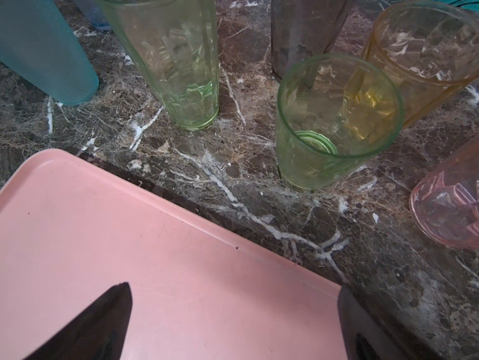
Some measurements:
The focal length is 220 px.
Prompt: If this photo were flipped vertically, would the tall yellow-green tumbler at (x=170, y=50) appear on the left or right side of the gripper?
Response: Left

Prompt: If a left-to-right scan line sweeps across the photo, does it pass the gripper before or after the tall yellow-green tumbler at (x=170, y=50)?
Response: After

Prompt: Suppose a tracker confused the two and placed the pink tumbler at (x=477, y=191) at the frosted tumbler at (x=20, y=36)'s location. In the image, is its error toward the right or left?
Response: Left

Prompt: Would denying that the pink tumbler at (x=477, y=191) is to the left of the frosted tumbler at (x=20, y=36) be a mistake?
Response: No

